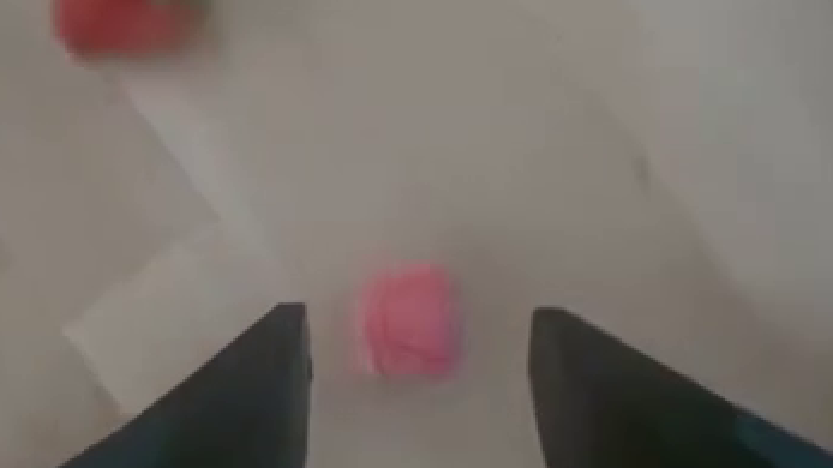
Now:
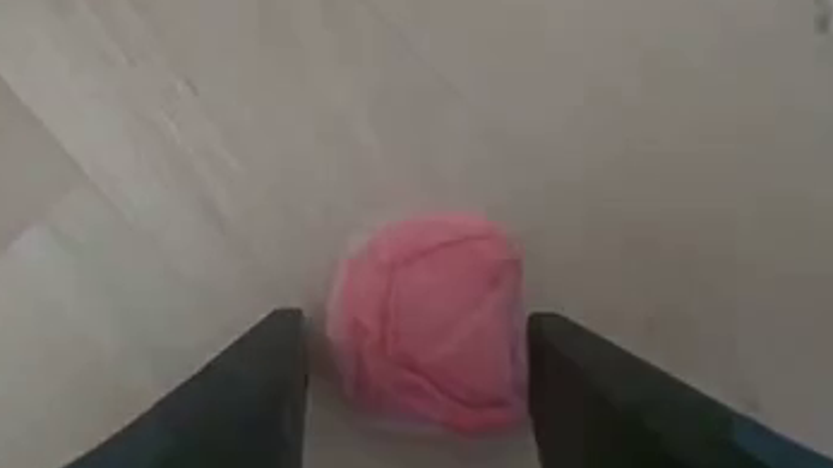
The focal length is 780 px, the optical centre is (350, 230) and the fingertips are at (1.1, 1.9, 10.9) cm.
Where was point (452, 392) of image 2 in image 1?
[422, 357]
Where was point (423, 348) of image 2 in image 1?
[406, 337]
